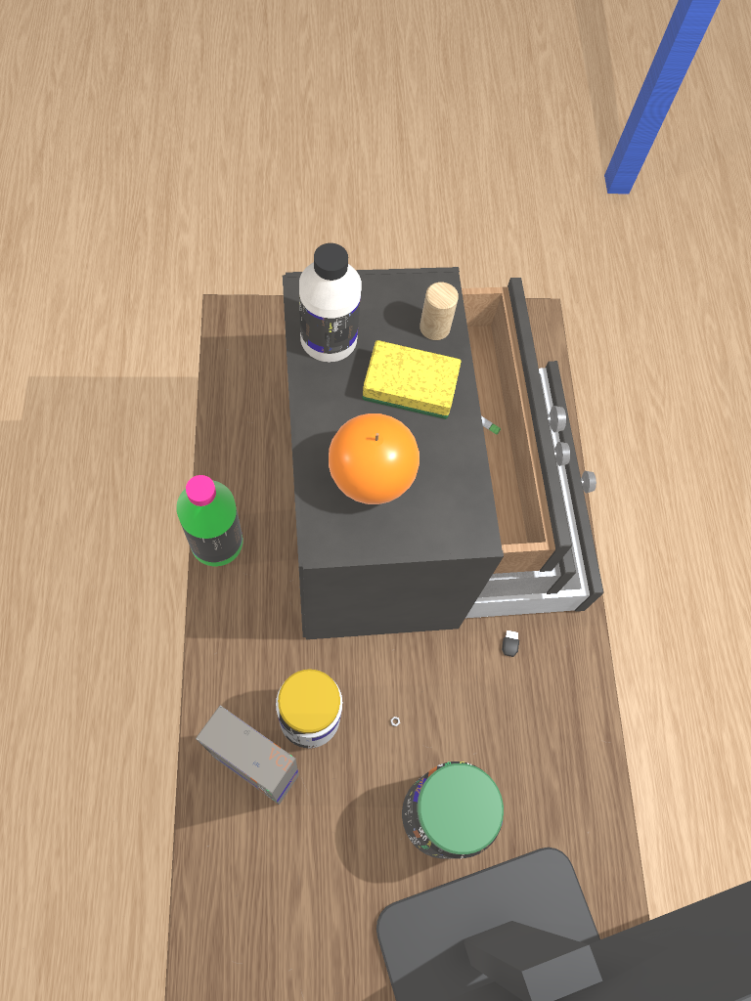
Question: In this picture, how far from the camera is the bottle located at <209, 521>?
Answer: 90.7 centimetres

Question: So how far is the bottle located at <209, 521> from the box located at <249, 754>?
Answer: 25.7 centimetres

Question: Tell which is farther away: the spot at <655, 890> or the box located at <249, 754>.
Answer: the spot at <655, 890>

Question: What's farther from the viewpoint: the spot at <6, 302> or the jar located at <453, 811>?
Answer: the spot at <6, 302>

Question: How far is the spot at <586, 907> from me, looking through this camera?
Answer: 88.9 centimetres

